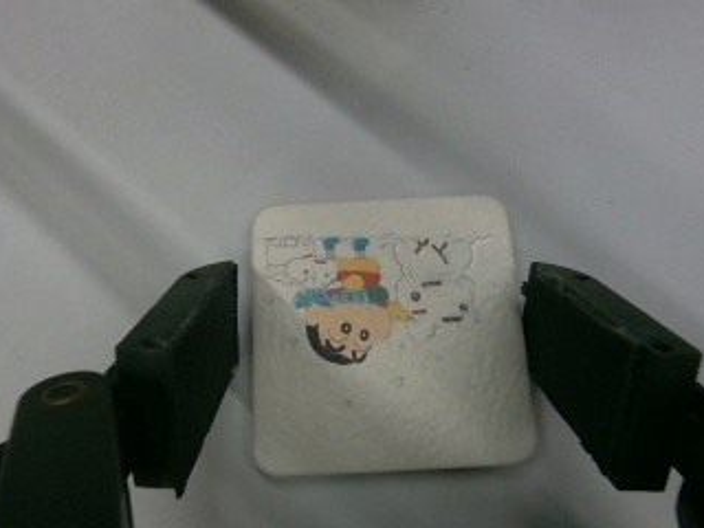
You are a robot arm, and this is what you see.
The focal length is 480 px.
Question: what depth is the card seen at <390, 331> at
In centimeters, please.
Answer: Approximately 10.2 cm

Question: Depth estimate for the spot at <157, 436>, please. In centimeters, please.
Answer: Approximately 6.3 cm

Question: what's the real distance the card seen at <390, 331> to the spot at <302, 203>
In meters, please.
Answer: Approximately 0.036 m

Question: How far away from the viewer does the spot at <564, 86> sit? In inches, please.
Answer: Approximately 4.7 in

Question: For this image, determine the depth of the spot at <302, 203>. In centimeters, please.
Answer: Approximately 11.3 cm

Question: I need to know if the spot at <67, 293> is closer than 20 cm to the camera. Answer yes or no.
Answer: Yes

